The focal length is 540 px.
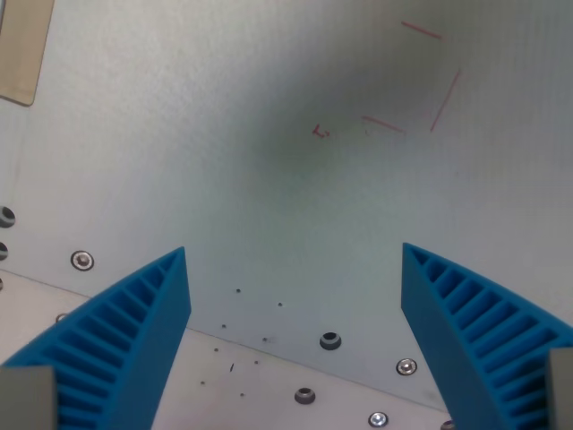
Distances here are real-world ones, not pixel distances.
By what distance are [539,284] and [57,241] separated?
302 millimetres

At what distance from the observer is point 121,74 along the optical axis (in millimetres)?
290

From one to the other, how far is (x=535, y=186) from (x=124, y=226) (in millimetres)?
245

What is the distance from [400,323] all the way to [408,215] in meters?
0.079

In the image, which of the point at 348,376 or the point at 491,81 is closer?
the point at 491,81

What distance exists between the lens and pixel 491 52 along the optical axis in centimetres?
28.6

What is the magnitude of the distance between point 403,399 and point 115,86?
28.2cm

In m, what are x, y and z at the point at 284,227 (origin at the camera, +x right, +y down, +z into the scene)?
(-0.003, 0.004, 0.329)

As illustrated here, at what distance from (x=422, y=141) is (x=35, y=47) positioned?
0.213 meters

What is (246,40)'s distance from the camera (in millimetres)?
283

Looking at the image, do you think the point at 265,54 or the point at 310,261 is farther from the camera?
the point at 310,261

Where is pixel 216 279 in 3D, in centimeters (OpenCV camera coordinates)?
(-4.7, 3.8, 34.3)

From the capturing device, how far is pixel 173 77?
291 mm

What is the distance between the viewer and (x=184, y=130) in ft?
0.993

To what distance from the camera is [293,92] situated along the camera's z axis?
0.295 metres

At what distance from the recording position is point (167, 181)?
315 millimetres

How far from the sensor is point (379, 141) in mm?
307

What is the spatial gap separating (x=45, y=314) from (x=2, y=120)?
0.126 metres

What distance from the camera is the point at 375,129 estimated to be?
304 millimetres

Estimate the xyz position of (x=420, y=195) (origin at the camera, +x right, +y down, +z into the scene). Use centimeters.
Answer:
(7.7, -1.5, 32.1)
